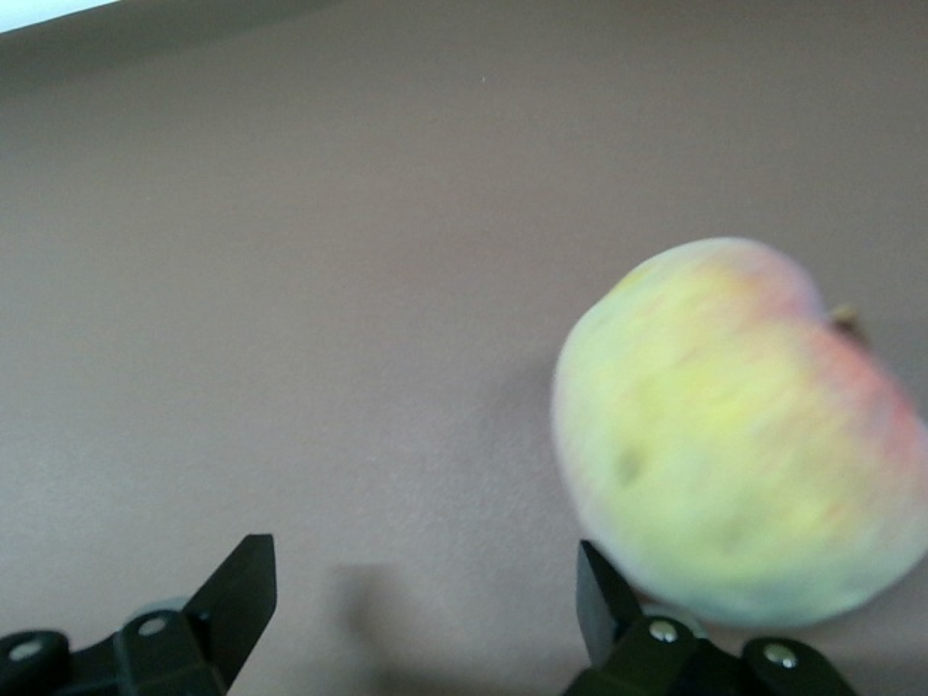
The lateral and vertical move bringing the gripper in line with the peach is 6.6 cm to the right and 4.7 cm up.
